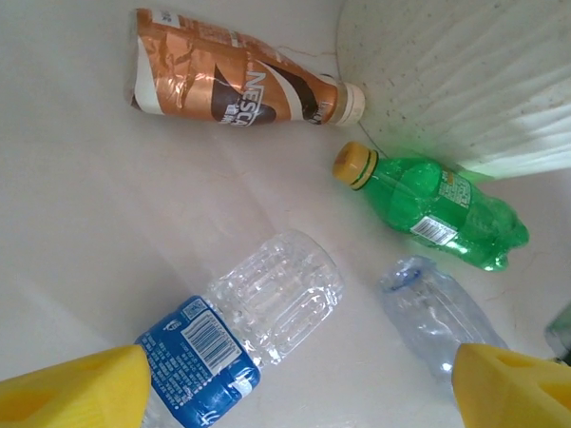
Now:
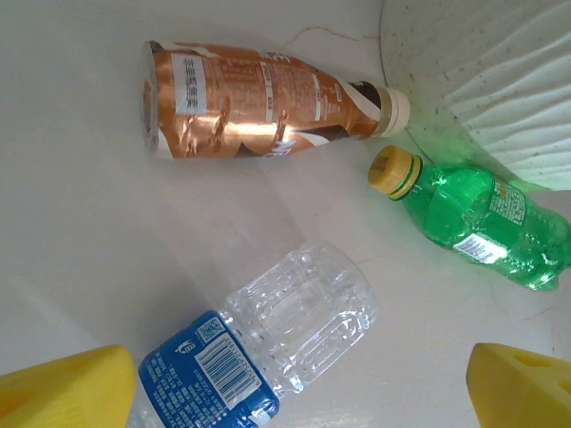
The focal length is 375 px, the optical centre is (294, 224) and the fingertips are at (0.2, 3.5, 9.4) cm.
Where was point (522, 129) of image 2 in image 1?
[457, 123]
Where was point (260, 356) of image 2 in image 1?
[239, 328]
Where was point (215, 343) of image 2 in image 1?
[198, 319]
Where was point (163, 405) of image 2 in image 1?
[154, 374]
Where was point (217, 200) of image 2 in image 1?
[197, 200]
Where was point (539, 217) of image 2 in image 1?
[483, 202]
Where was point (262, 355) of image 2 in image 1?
[241, 327]
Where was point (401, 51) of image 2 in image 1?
[354, 63]
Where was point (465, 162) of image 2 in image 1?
[416, 155]
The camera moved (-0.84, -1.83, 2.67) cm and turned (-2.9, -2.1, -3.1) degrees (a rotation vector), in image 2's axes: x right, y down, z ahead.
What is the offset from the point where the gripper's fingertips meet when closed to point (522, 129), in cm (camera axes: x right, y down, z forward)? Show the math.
Match in image 1: (457, 123)
Lens distortion: small
With the camera's turn undone = (457, 123) rotated by (2.9, 2.1, 3.1) degrees = (482, 110)
Parallax in x = 482 - 522 = -40 px
Pixels from centre = 482 - 294 = 188 px
Depth = (focal length * move right - pixels from centre * move ahead) / parallax = (375 * (-0.84) - 188 * 2.67) / (-40) = (-315 - 501.96) / (-40) = -816.96 / (-40) = 20.4 cm
Right of the camera ~ 12.6 cm
Down from the camera ~ -5.2 cm
Offset = (right, down, depth) - fingertips = (12.6, -5.2, 20.4) - (0.2, 3.5, 9.4) = (12.4, -8.7, 11.0) cm
Between the fingers? no
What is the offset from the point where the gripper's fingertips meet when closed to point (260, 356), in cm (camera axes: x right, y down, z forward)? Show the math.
Match in image 1: (239, 328)
Lens distortion: small
With the camera's turn undone = (239, 328) rotated by (2.9, 2.1, 3.1) degrees = (249, 305)
Parallax in y = 305 - 356 = -51 px
Pixels from centre = 305 - 224 = 81 px
Depth = (focal length * move down - pixels from centre * move ahead) / parallax = (375 * (-1.83) - 81 * 2.67) / (-51) = (-686.25 - 216.27) / (-51) = -902.52 / (-51) = 17.7 cm
Right of the camera = (x - centre x) * depth / focal length = (260 - 294) * 17.7 / 375 = -1.6 cm
Down from the camera = (y - centre y) * depth / focal length = (356 - 224) * 17.7 / 375 = 6.2 cm
Offset = (right, down, depth) - fingertips = (-1.6, 6.2, 17.7) - (0.2, 3.5, 9.4) = (-1.8, 2.7, 8.3) cm
Between the fingers? no
